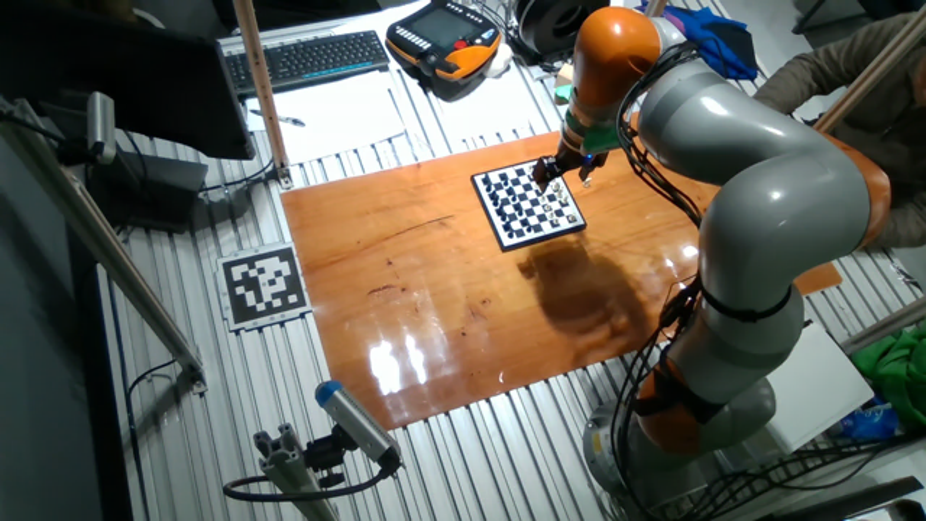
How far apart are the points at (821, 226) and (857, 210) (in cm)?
4.6
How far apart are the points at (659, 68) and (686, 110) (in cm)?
18.8
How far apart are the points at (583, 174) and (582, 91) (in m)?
0.307
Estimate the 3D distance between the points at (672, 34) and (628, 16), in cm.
9.0
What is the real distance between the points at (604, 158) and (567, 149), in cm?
11.5
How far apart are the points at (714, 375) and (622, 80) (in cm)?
44.5
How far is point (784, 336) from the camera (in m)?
0.815
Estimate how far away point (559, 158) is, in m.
1.240
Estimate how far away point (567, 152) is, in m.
1.204
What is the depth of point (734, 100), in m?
0.820
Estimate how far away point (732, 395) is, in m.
0.890
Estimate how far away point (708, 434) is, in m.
0.935
